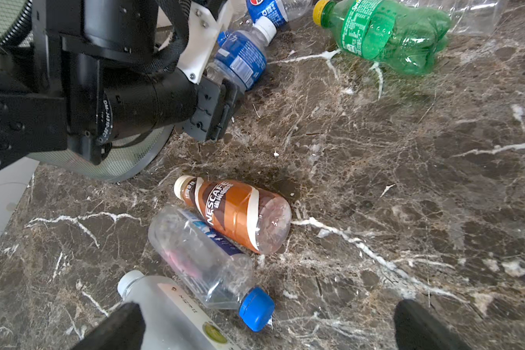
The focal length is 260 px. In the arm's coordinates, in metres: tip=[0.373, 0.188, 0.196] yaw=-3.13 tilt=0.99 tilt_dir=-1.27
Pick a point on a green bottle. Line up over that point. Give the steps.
Green bottle: pixel (389, 33)
Where the gripper would land: (345, 307)
Gap right in the image ≈ 0.088 m
Gap up in the image ≈ 0.239 m
Image right, in the arm's axes = (cos(yaw), sin(yaw)) = (cos(-3.13), sin(-3.13)) = (-1.000, -0.012)
Image up, in the arm's axes = (-sin(yaw), cos(yaw)) = (0.012, -1.000)
Move = gap right * image right + gap up * image up = 0.088 * (-1.000, -0.012) + 0.239 * (0.012, -1.000) = (-0.085, -0.240) m
Goal = tip + move = (0.373, 0.188) + (-0.085, -0.240) = (0.288, -0.052) m
Length of the move = sqrt((-0.085)^2 + (-0.240)^2) = 0.255 m
Already lined up (within 0.02 m)? 0.255 >= 0.02, so no
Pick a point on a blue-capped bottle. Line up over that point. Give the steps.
Blue-capped bottle: pixel (210, 264)
Where the gripper would land: (345, 307)
Gap right in the image ≈ -0.115 m
Gap up in the image ≈ 0.036 m
Image right, in the arm's axes = (cos(yaw), sin(yaw)) = (cos(-3.13), sin(-3.13)) = (-1.000, -0.012)
Image up, in the arm's axes = (-sin(yaw), cos(yaw)) = (0.012, -1.000)
Move = gap right * image right + gap up * image up = -0.115 * (-1.000, -0.012) + 0.036 * (0.012, -1.000) = (0.115, -0.035) m
Goal = tip + move = (0.373, 0.188) + (0.115, -0.035) = (0.488, 0.153) m
Length of the move = sqrt(0.115^2 + (-0.035)^2) = 0.120 m
Already lined up (within 0.02 m)? 0.120 >= 0.02, so no
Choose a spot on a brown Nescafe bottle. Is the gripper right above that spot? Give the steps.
Brown Nescafe bottle: pixel (247, 212)
Where the gripper would land: (345, 307)
Gap right in the image ≈ -0.070 m
Gap up in the image ≈ 0.076 m
Image right, in the arm's axes = (cos(yaw), sin(yaw)) = (cos(-3.13), sin(-3.13)) = (-1.000, -0.012)
Image up, in the arm's axes = (-sin(yaw), cos(yaw)) = (0.012, -1.000)
Move = gap right * image right + gap up * image up = -0.070 * (-1.000, -0.012) + 0.076 * (0.012, -1.000) = (0.071, -0.075) m
Goal = tip + move = (0.373, 0.188) + (0.071, -0.075) = (0.444, 0.113) m
Length of the move = sqrt(0.071^2 + (-0.075)^2) = 0.103 m
Lined up (within 0.02 m)? 0.103 >= 0.02, so no
